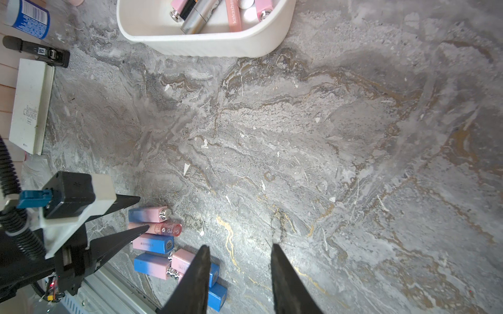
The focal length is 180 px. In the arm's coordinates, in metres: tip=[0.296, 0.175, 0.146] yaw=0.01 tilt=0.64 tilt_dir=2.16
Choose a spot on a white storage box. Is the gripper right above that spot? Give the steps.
White storage box: at (147, 25)
Going straight down, the gripper lands at: (284, 205)
Error right in the picture ≈ -0.198 m
Error up in the picture ≈ 0.249 m
Picture right, in the arm's axes = (cos(yaw), sin(yaw)) = (cos(0.01), sin(0.01)) = (1.000, 0.010)
Picture up, in the arm's axes = (-sin(yaw), cos(yaw)) = (-0.010, 1.000)
Move = error right * picture right + error up * picture up = -0.198 * (1.000, 0.010) + 0.249 * (-0.010, 1.000) = (-0.200, 0.247) m
Goal = tip + move = (0.296, 0.175) + (-0.200, 0.247) = (0.096, 0.422) m
Distance to move = sqrt((-0.200)^2 + 0.247^2) = 0.318 m
Lined up (within 0.02 m)? 0.318 >= 0.02, so no
